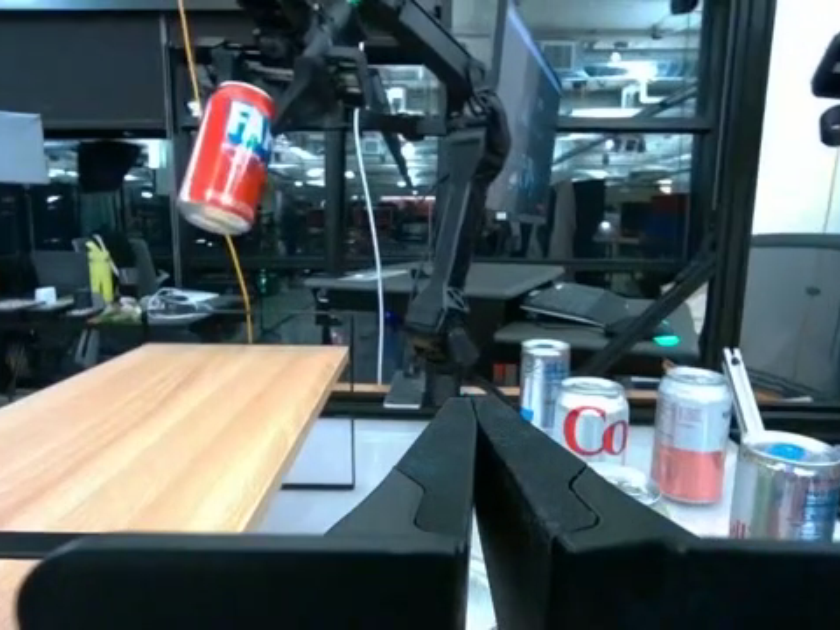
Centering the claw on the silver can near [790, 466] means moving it 20.4cm right and 13.2cm down.
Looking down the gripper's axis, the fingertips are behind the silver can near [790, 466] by 17.7cm.
